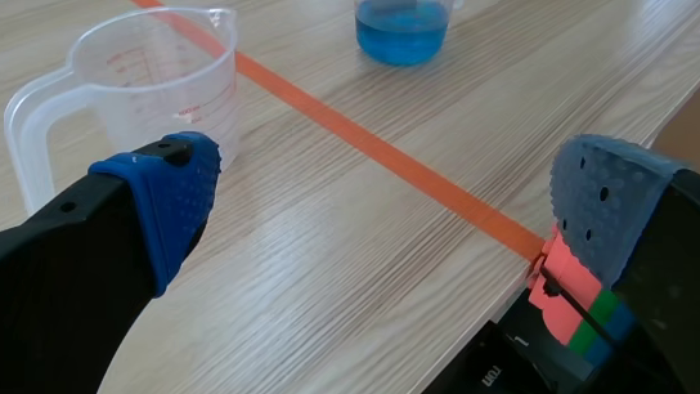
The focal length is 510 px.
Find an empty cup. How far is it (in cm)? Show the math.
Position in the image: (155, 98)
Edge pixels: (5, 130), (235, 76)
Apparent size = √((235 - 5)² + (130 - 76)²) = 236 px
True size ≈ 11.9 cm
Distance = focal length · true size / apparent size = 510 · 11.9 / 236 = 25.7 cm
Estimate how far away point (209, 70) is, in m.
0.26
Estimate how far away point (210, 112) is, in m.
0.28
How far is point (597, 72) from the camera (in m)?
0.43
